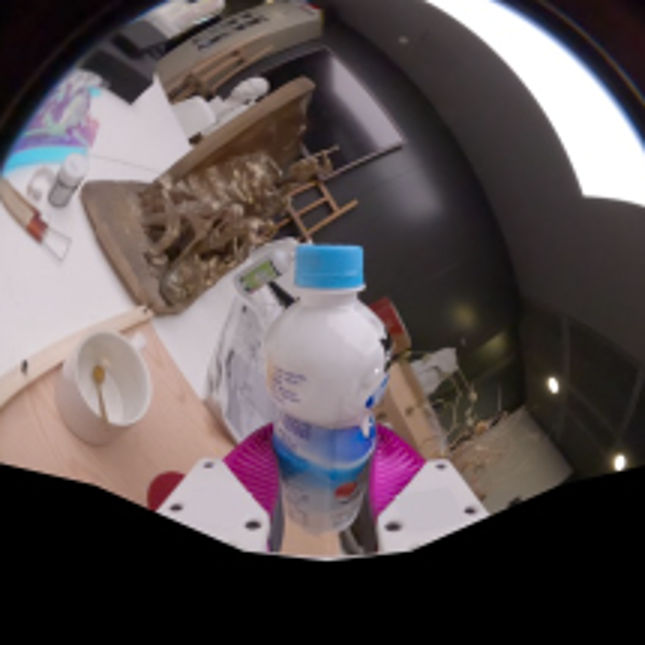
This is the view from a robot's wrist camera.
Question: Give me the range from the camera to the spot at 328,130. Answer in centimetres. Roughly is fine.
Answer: 187 cm

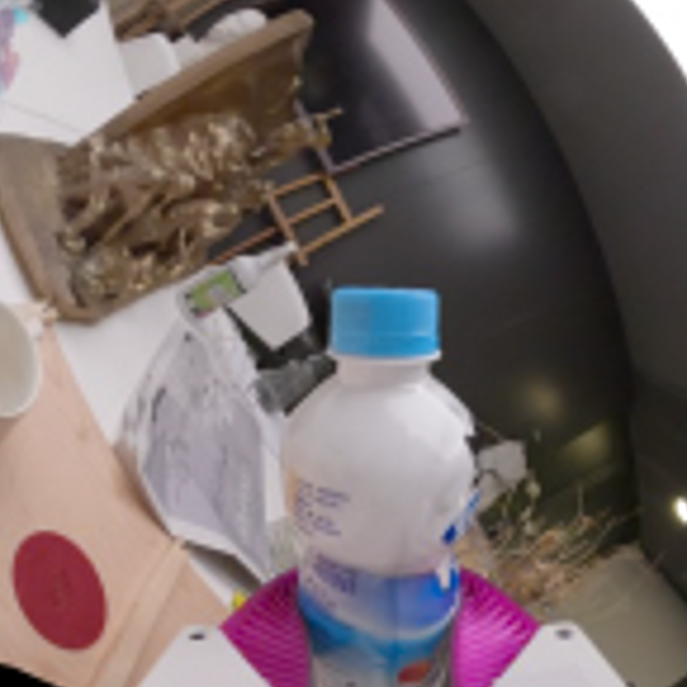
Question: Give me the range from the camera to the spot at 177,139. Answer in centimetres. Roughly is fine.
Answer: 48 cm

